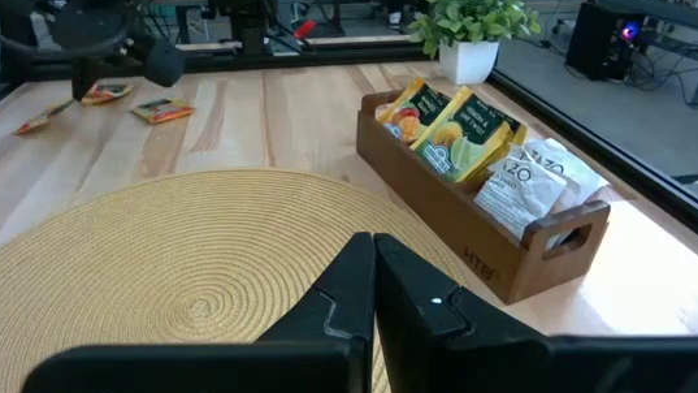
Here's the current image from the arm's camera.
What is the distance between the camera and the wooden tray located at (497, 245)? In this image, the depth of the wooden tray located at (497, 245) is roughly 1.0 ft.
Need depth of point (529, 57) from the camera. The z-distance from the camera to point (529, 57) is 12.5 ft.
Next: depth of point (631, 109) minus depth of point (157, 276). Measured from the camera, point (631, 109) sits behind point (157, 276) by 8.3 ft.
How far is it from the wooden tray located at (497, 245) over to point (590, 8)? The distance from the wooden tray located at (497, 245) to point (590, 8) is 12.1 ft.
